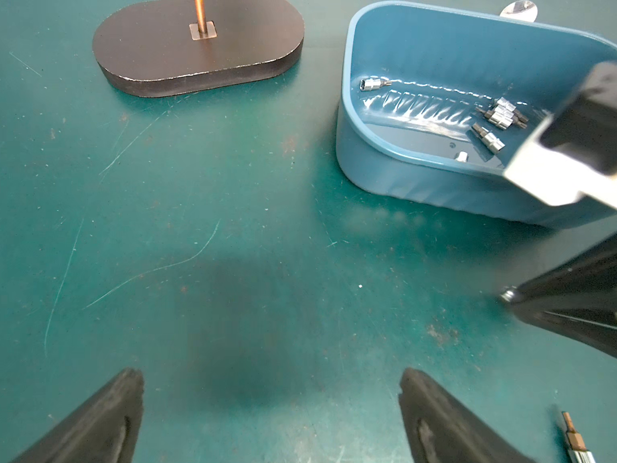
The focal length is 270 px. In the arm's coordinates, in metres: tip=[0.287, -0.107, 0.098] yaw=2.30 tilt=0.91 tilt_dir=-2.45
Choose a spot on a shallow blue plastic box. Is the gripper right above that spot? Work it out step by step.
Shallow blue plastic box: pixel (413, 179)
Spot straight below the gripper: (266, 379)
Error right in the image ≈ 0.102 m
Error up in the image ≈ 0.120 m
Image right, in the arm's axes = (cos(yaw), sin(yaw)) = (cos(2.30), sin(2.30)) = (-0.666, 0.746)
Image up, in the arm's axes = (-sin(yaw), cos(yaw)) = (-0.746, -0.666)
Move = error right × image right + error up × image up = 0.102 × (-0.666, 0.746) + 0.120 × (-0.746, -0.666) = (-0.157, -0.004) m
Goal = tip + move = (0.287, -0.107) + (-0.157, -0.004) = (0.130, -0.111) m
Length of the move = √((-0.157)² + (-0.004)²) = 0.157 m
Lined up (within 0.02 m)? 0.157 ≥ 0.02, so no
